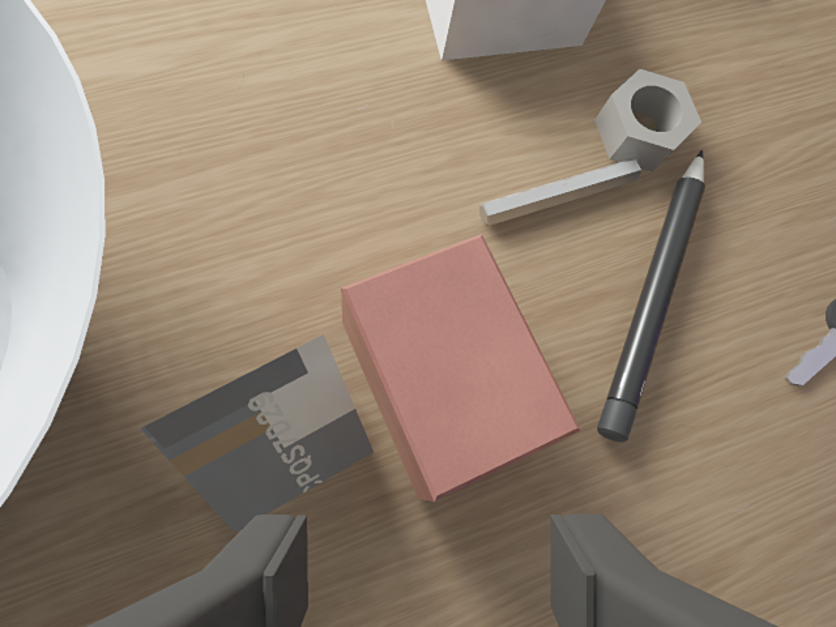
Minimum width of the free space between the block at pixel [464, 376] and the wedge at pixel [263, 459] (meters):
0.007 m
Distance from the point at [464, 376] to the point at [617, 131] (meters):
0.127 m
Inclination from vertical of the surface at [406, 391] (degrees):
90°
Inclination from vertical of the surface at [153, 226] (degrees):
90°
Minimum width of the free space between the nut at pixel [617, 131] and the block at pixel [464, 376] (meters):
0.083 m
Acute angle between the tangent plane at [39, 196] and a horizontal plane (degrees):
53°
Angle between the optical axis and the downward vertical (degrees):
17°
